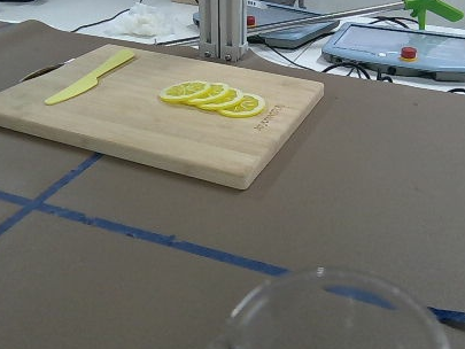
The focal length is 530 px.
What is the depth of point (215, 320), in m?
0.347
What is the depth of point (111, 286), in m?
0.371
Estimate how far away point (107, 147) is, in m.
0.521
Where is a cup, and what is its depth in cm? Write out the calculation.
Position in the image: (322, 333)
Edge pixels: (222, 333), (443, 333)
Size in the image = 443 − 222 = 221 px
Physical size ≈ 14.2 cm
Distance from the camera = focal length × physical size / size in the image = 530 × 14.2 / 221 = 34.1 cm
